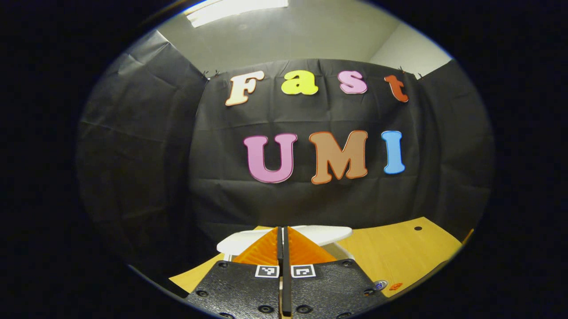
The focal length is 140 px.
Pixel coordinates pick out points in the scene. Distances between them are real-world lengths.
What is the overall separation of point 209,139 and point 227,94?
374mm

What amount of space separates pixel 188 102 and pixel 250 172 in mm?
688

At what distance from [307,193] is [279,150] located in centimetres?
30.0

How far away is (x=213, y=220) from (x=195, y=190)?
25.2cm

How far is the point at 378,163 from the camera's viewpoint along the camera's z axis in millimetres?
645

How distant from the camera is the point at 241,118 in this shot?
77.6 centimetres

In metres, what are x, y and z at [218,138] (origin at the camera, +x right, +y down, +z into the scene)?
(-0.413, -0.166, 0.803)

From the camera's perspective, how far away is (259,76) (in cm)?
77.2

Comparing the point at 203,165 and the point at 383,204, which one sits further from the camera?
the point at 203,165

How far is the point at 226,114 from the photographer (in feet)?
2.60

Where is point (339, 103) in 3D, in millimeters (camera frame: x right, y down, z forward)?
(307, -370, 679)

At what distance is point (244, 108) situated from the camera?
77.4 cm

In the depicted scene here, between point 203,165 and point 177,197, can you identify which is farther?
point 203,165

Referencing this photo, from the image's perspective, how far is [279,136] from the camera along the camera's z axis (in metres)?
0.73

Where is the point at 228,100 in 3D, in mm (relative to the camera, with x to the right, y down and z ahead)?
(-369, -460, 799)

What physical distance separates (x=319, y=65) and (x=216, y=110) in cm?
77.5

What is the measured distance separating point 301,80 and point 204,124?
711mm

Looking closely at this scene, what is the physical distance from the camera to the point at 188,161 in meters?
0.77

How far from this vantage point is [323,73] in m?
0.70

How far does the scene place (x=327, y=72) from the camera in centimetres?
69.5
